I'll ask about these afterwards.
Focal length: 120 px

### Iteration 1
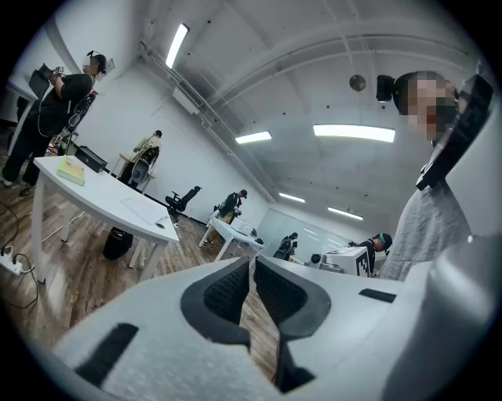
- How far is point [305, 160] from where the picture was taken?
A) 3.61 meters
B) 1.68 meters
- A) 3.61 meters

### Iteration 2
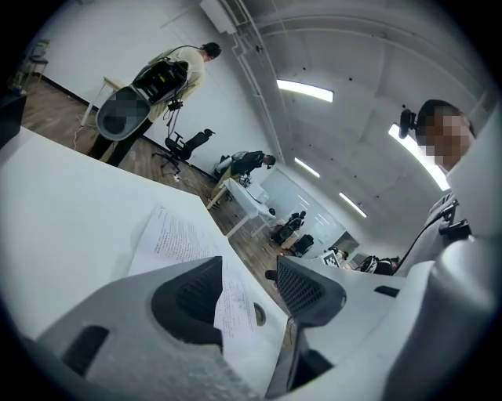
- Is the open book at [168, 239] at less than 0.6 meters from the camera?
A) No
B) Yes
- B) Yes
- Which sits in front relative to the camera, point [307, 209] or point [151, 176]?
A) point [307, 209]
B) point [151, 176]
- B) point [151, 176]
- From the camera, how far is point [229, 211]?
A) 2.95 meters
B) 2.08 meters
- A) 2.95 meters

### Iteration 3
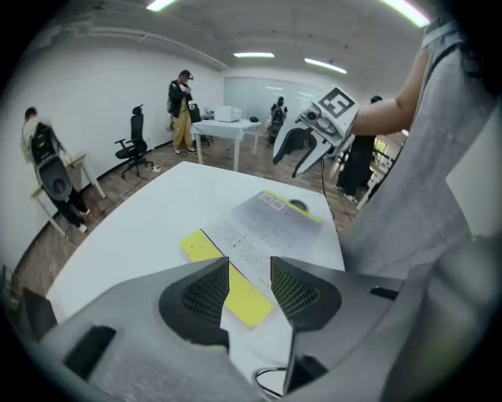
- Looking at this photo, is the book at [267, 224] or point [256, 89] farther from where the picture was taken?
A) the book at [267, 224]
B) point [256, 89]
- B) point [256, 89]
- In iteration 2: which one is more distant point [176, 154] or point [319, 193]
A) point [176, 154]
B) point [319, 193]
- B) point [319, 193]
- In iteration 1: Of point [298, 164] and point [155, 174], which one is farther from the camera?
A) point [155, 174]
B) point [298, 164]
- B) point [298, 164]
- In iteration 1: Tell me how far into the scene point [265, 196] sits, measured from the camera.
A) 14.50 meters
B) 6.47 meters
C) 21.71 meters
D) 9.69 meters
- B) 6.47 meters
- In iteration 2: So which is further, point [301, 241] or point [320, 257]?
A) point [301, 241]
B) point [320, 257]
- A) point [301, 241]
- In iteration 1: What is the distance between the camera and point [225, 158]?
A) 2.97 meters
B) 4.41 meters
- B) 4.41 meters
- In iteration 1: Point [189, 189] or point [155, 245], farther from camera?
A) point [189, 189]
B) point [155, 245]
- A) point [189, 189]
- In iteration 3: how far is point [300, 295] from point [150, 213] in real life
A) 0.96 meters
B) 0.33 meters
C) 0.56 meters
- B) 0.33 meters
